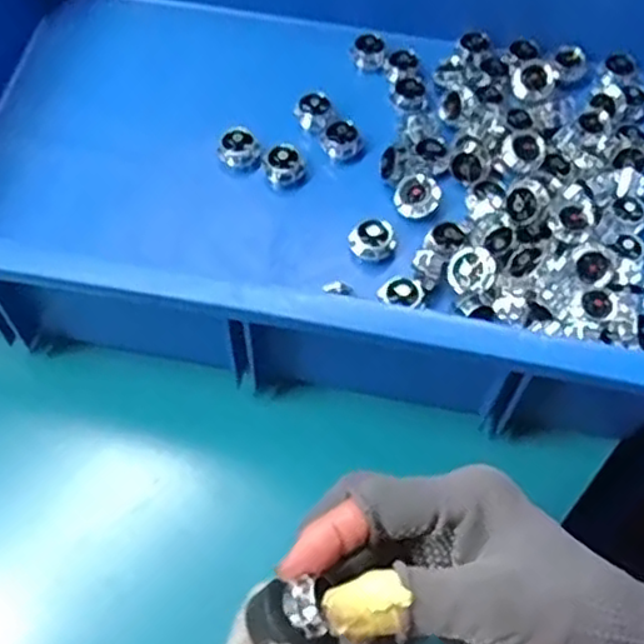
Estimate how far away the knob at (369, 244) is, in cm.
45.8
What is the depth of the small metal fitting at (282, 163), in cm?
48.1
